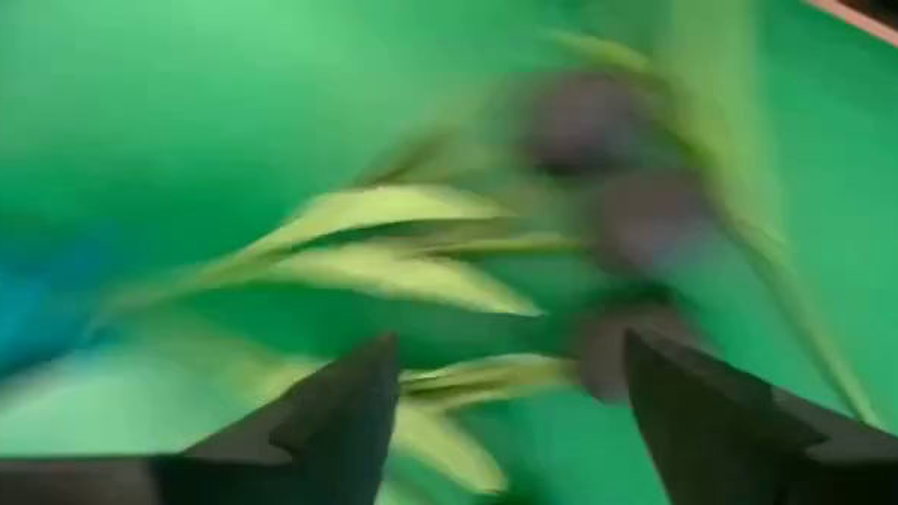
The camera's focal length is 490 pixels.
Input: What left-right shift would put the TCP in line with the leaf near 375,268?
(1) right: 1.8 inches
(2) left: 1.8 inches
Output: 2
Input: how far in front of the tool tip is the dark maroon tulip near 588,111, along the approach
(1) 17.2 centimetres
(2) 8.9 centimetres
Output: 2
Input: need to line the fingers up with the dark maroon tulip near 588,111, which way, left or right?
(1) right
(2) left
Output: 1
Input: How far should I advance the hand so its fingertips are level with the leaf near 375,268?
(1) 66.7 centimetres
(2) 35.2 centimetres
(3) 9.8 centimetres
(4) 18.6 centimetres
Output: 3
